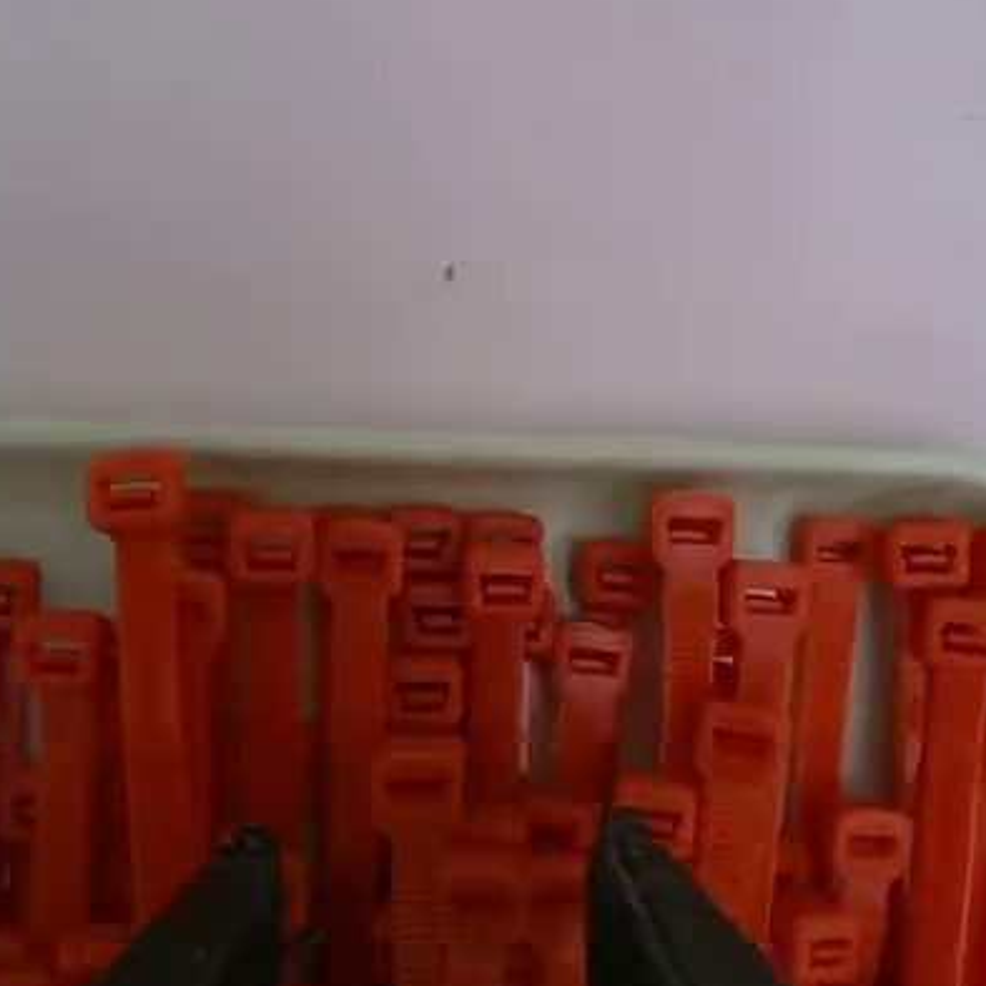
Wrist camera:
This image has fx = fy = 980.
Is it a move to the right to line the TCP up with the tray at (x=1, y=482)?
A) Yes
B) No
B
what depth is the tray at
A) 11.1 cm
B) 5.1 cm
A
